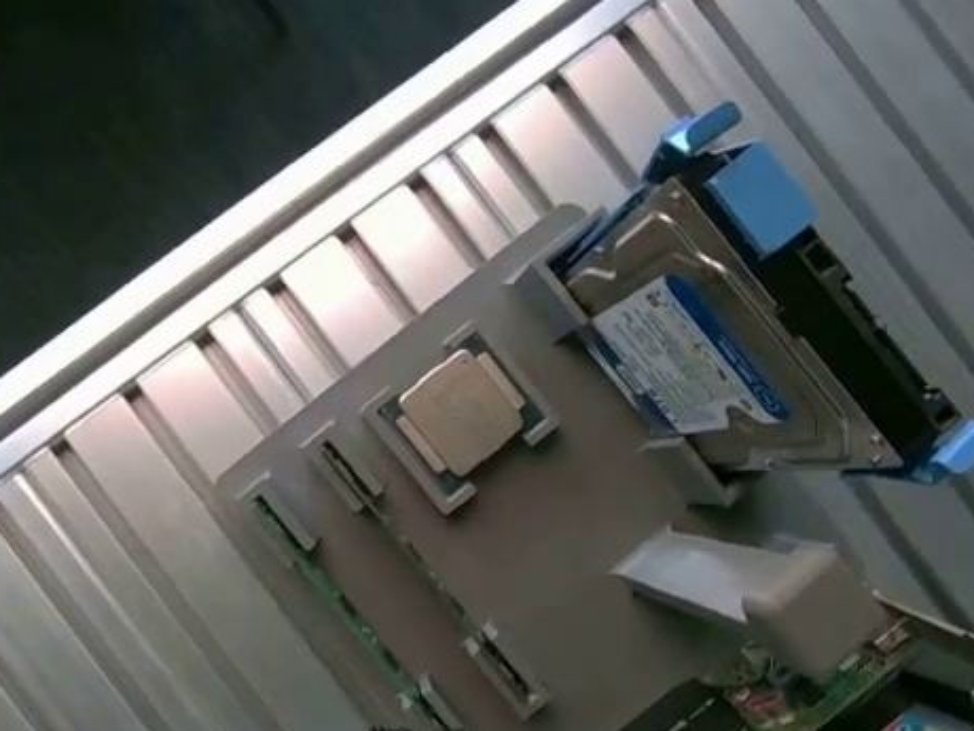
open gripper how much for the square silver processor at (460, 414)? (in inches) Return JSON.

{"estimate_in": 2.0}

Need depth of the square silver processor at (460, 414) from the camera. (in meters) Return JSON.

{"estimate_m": 0.354}

